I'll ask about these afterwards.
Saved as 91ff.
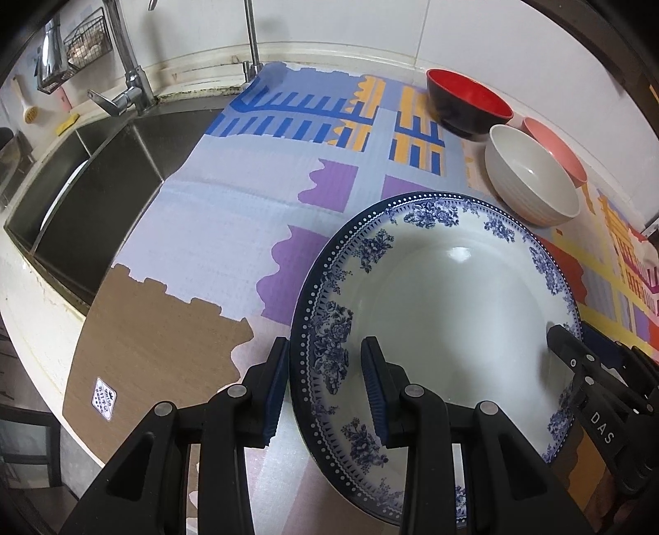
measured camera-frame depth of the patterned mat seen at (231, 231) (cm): 18.2
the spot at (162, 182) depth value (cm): 21.5
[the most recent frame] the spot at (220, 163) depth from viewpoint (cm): 21.6
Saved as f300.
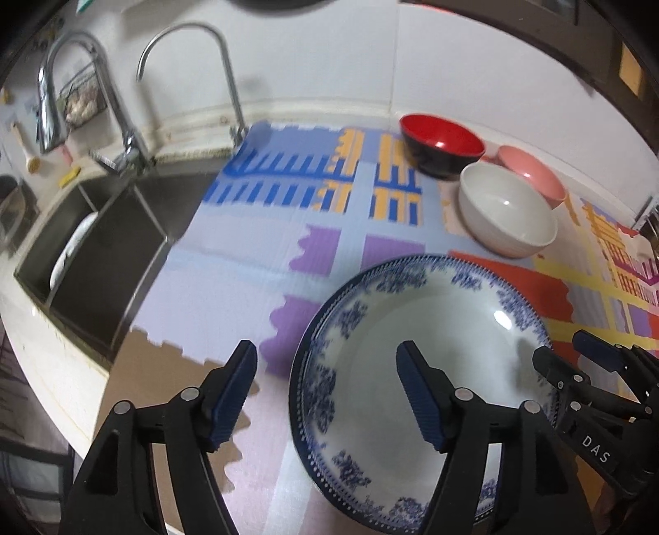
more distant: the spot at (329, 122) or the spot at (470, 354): spot at (329, 122)
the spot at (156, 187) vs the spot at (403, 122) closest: spot at (403, 122)
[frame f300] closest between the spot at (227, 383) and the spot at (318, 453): spot at (227, 383)
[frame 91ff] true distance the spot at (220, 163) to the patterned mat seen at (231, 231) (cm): 9.1
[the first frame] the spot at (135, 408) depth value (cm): 12.2
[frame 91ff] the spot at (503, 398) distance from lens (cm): 12.3
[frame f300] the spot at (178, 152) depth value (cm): 39.9
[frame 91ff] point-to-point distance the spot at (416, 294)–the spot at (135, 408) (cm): 20.8
